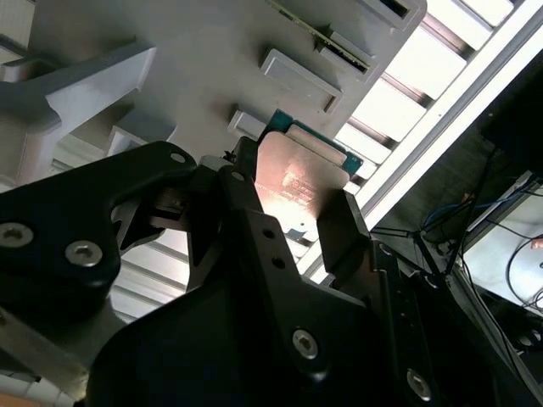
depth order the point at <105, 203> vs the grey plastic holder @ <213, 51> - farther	The grey plastic holder @ <213, 51>
